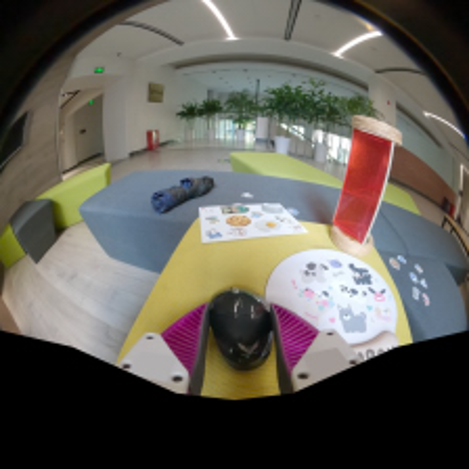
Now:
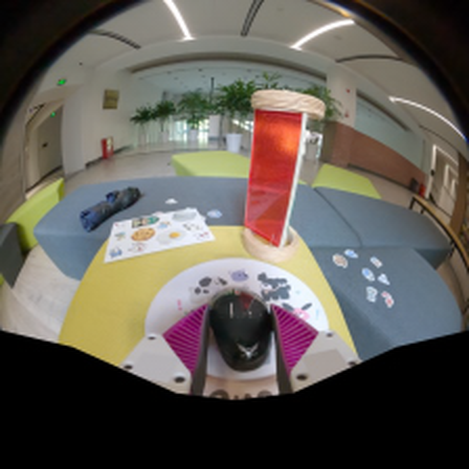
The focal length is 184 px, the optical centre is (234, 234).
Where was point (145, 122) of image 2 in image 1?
[191, 118]
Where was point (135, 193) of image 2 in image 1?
[210, 183]
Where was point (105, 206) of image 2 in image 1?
[181, 190]
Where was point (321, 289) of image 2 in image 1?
[388, 281]
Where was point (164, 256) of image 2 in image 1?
[267, 242]
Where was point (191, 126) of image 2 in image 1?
[237, 126]
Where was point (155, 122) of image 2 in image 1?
[202, 119]
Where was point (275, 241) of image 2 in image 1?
[359, 239]
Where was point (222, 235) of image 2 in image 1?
[313, 230]
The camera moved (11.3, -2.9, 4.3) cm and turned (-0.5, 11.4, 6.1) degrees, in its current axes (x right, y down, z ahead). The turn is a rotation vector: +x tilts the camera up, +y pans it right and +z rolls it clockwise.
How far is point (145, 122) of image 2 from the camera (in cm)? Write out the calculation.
Match in image 1: (191, 118)
Lens distortion: too large to triangulate
Depth ≈ 481.5 cm
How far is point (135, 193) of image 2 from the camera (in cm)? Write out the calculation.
Match in image 1: (210, 183)
Lens distortion: too large to triangulate
Depth ≈ 54.5 cm
